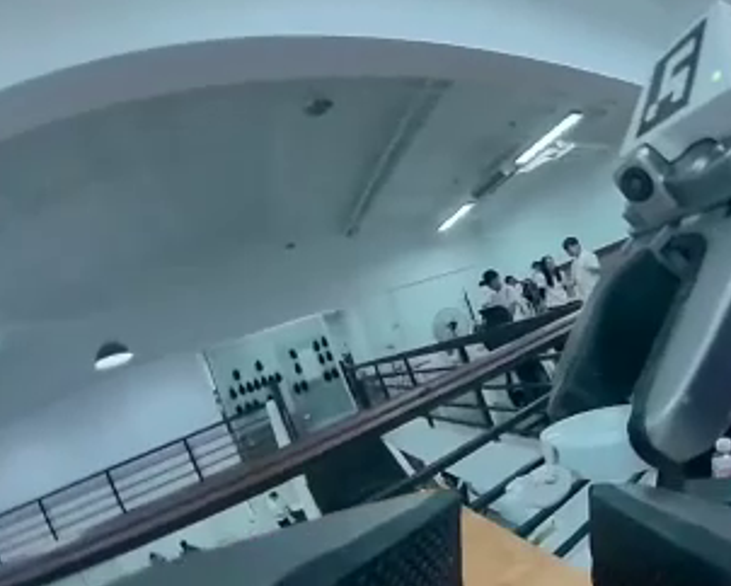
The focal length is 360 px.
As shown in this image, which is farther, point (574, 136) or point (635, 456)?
point (574, 136)

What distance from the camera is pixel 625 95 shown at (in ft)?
5.540

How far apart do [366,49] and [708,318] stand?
1422mm

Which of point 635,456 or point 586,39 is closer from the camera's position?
point 635,456

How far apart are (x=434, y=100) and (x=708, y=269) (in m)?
4.016

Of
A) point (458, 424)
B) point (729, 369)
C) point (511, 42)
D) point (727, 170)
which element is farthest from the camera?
point (458, 424)

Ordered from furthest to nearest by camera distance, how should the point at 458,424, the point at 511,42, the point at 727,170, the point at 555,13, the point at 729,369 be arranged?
the point at 458,424 → the point at 555,13 → the point at 511,42 → the point at 727,170 → the point at 729,369

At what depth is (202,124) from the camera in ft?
10.874

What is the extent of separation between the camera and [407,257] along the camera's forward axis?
650.1 centimetres

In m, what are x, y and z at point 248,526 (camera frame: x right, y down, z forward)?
(-2.048, 3.495, 5.412)

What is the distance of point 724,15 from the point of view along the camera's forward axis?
78 mm

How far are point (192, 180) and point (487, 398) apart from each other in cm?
375.5

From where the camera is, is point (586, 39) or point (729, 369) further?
point (586, 39)

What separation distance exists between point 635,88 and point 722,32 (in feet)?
7.721

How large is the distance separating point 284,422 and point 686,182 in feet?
20.973

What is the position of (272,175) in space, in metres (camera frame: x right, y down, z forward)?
(-1.134, -1.357, 4.498)

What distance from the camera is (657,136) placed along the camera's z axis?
0.119m

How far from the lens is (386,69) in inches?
52.13

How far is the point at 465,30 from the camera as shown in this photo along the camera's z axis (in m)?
1.277

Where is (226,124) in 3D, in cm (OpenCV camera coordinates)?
(-134.4, -150.5, 342.0)

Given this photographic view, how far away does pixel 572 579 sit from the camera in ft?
1.167

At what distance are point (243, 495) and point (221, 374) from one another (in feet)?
20.144

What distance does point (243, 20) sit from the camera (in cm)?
105.5
